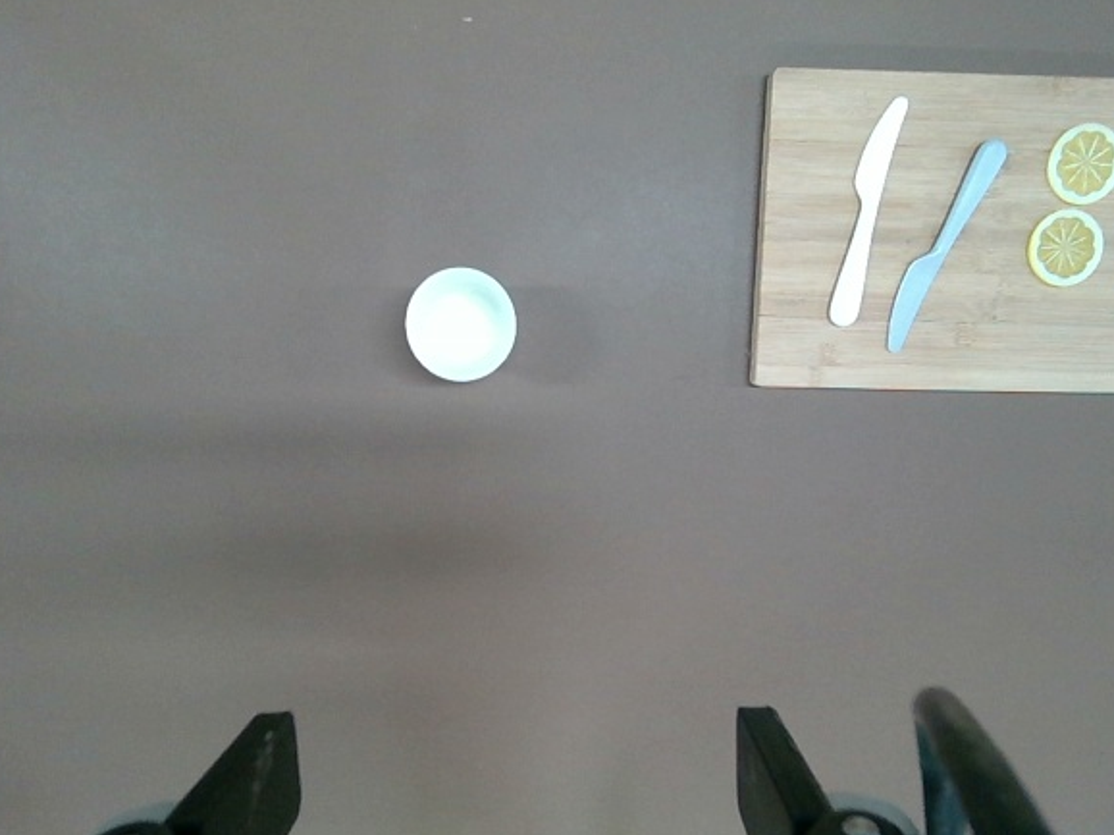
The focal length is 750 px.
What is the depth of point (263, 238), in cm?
57.3
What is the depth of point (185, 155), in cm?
56.1
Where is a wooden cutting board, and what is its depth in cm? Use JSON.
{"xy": [995, 330], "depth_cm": 58.9}
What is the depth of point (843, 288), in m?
0.576
